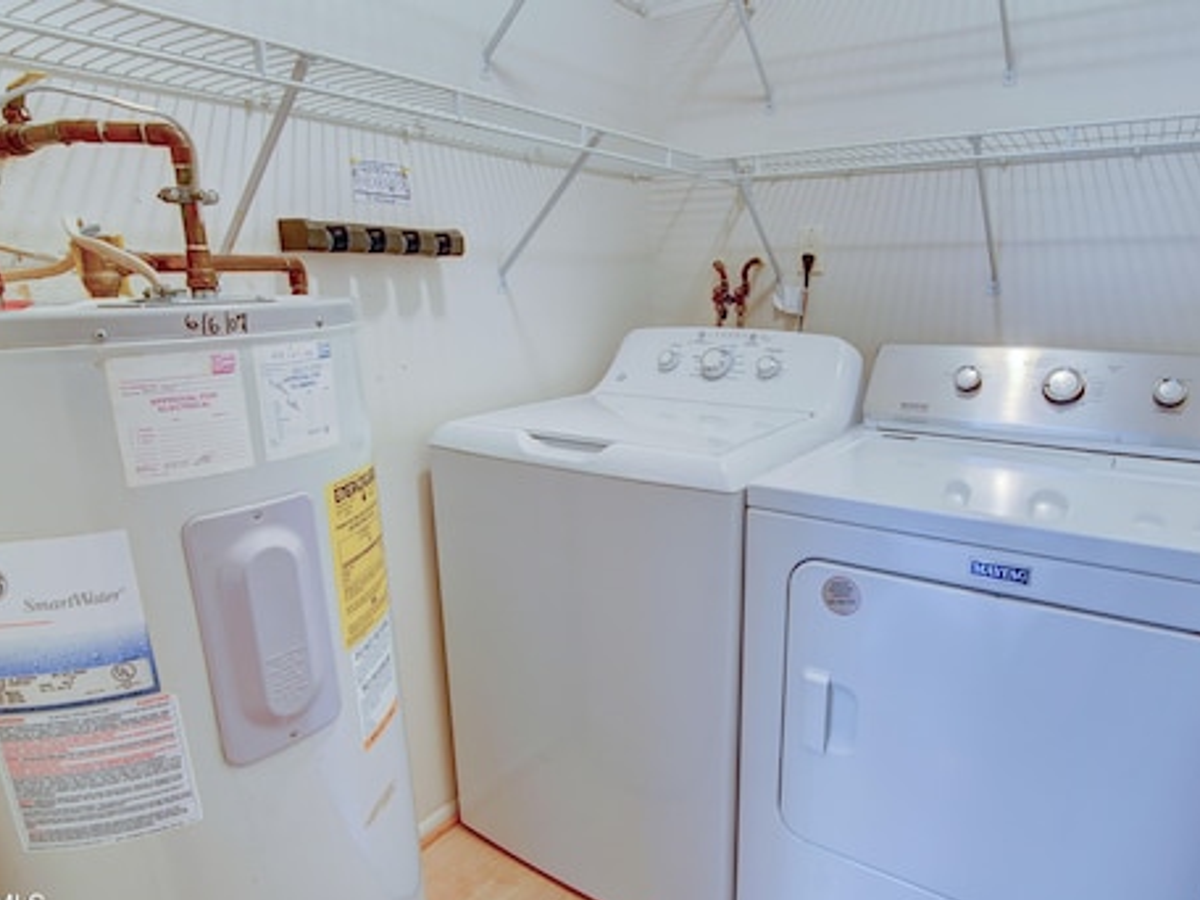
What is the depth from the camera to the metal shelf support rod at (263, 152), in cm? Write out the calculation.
Opposite edges: (306, 53), (226, 252)
Physical size across the view ≈ 35.8 cm
Apparent size = √((306 - 226)² + (252 - 53)²) = 214 px
Focal length ≈ 710 px
Depth = focal length × physical size / apparent size = 710 × 35.8 / 214 = 118.8 cm
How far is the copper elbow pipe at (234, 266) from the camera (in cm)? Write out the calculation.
Opposite edges: (141, 258), (308, 275)
Physical size across the view ≈ 24.7 cm
Apparent size = √((308 - 141)² + (275 - 258)²) = 168 px
Depth = focal length × physical size / apparent size = 710 × 24.7 / 168 = 104.4 cm
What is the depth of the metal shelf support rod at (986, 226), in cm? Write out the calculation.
Opposite edges: (976, 134), (997, 298)
Physical size across the view ≈ 41.1 cm
Apparent size = √((997 - 976)² + (298 - 134)²) = 165 px
Depth = focal length × physical size / apparent size = 710 × 41.1 / 165 = 176.9 cm
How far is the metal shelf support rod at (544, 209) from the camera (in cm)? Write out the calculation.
Opposite edges: (600, 130), (498, 282)
Physical size across the view ≈ 45.6 cm
Apparent size = √((600 - 498)² + (282 - 130)²) = 183 px
Depth = focal length × physical size / apparent size = 710 × 45.6 / 183 = 176.9 cm
